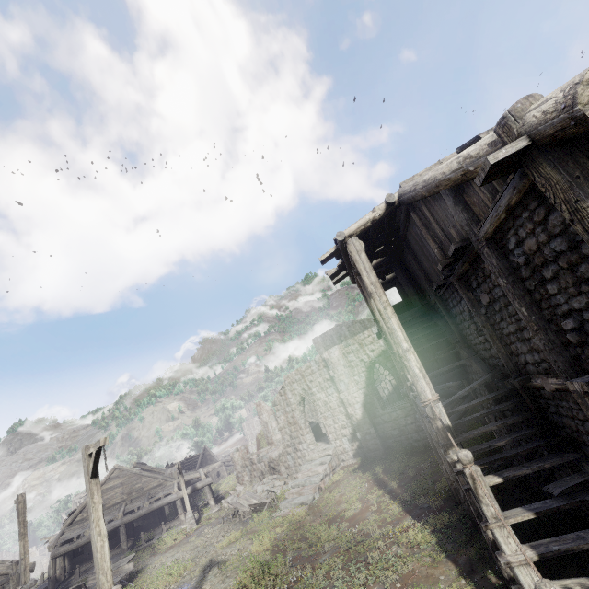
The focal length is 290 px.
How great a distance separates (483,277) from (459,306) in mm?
2439

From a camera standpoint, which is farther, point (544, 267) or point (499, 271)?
point (499, 271)

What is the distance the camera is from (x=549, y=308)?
4.66 m

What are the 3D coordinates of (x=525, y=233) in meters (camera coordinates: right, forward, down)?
(3.52, 4.50, -0.93)

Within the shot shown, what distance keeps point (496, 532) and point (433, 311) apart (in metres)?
7.81

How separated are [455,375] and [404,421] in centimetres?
806

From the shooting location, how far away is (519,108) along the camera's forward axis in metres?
3.59

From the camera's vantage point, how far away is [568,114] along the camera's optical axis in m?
2.88

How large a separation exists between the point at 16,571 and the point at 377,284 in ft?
89.0

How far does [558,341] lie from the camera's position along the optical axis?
477 centimetres

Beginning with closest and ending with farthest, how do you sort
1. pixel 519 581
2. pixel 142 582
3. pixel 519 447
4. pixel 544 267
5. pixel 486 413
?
pixel 544 267 < pixel 519 581 < pixel 519 447 < pixel 486 413 < pixel 142 582

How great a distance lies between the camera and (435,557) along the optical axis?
8094 millimetres

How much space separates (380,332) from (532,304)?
7.93 metres

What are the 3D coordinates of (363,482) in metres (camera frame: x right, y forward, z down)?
(3.90, 16.77, 10.71)

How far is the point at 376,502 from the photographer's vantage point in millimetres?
14242

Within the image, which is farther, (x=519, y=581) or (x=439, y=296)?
(x=439, y=296)

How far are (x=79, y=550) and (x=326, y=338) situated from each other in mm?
34501

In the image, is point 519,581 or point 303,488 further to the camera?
point 303,488

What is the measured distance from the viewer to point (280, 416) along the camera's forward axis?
24.2m

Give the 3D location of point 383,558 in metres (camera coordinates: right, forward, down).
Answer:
(2.74, 9.09, 8.13)

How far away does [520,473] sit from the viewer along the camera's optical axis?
229 inches

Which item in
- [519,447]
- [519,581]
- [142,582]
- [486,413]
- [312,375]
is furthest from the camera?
[312,375]

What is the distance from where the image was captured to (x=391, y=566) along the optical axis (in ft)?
28.2
